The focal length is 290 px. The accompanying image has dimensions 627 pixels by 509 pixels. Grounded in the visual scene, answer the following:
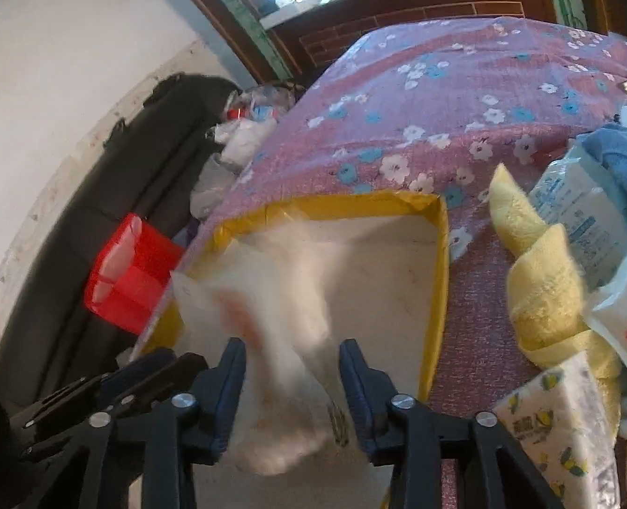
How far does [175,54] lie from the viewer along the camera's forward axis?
1117mm

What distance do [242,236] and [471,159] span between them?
19.8cm

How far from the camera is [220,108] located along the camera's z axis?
1.105 meters

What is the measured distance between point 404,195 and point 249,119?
3.149 feet

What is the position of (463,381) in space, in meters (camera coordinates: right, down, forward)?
(0.077, 0.063, 0.121)

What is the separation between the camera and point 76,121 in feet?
2.669

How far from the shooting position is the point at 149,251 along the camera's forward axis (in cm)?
50.3

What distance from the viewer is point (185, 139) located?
3.366ft

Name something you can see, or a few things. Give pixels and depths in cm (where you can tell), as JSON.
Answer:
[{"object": "yellow-rimmed tray", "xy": [438, 275], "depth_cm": 12.6}, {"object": "blurred orange-printed pouch", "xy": [277, 322]}]

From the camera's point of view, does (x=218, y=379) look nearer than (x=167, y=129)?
Yes

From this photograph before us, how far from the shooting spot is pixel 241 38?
3.825 ft

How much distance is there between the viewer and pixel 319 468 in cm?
11.8

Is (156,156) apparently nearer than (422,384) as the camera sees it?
No

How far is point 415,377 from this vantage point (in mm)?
130

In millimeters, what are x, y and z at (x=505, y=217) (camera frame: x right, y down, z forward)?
(100, -20, 124)

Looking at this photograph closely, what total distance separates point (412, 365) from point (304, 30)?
134.4 centimetres

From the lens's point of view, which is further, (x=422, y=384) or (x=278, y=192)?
(x=278, y=192)

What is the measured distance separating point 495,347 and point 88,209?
117.3 centimetres
